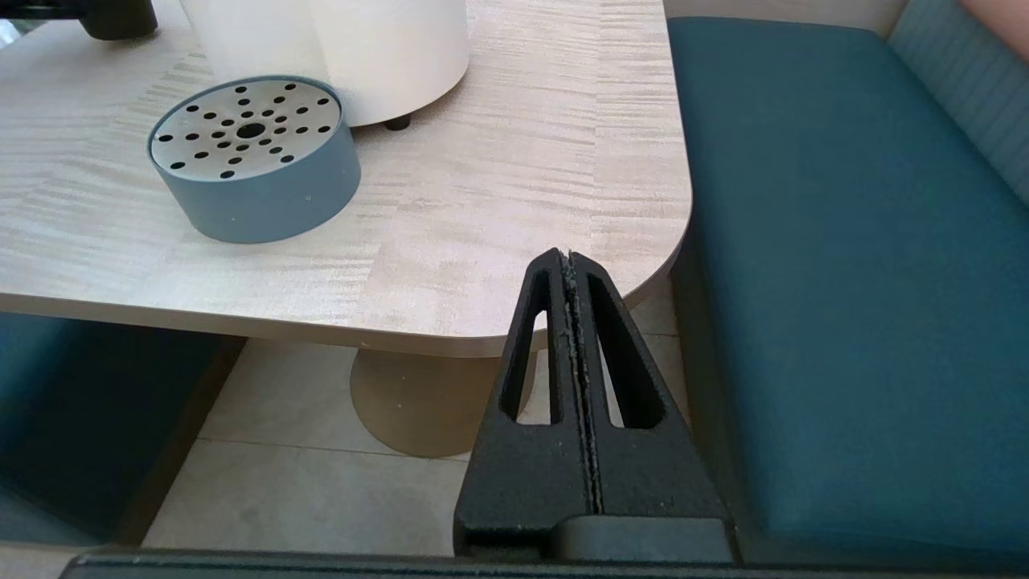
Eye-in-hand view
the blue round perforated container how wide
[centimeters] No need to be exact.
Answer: About 11 cm.
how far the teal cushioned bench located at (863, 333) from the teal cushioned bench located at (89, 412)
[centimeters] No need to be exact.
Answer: About 107 cm.
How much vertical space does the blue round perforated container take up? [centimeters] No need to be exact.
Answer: About 5 cm.
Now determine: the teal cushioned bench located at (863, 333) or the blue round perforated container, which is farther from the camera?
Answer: The teal cushioned bench.
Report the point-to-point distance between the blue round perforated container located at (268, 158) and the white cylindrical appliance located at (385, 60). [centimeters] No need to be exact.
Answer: About 11 cm.
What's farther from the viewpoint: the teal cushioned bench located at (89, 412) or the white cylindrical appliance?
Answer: The teal cushioned bench.
